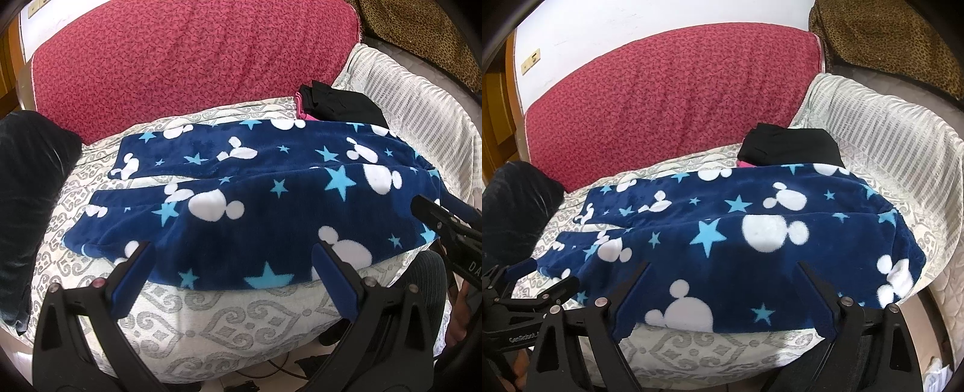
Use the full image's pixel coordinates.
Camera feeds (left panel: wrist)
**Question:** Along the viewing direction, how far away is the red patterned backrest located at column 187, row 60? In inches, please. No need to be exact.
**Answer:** 16 inches

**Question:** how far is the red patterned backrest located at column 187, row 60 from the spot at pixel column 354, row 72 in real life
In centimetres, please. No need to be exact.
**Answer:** 65 centimetres

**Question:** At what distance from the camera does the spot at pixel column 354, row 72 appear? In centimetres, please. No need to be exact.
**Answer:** 51 centimetres

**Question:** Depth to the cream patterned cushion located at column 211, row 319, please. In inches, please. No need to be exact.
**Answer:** 7 inches

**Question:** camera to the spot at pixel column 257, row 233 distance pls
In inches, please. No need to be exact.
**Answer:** 9 inches

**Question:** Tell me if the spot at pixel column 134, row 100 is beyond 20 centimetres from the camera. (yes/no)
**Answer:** Yes

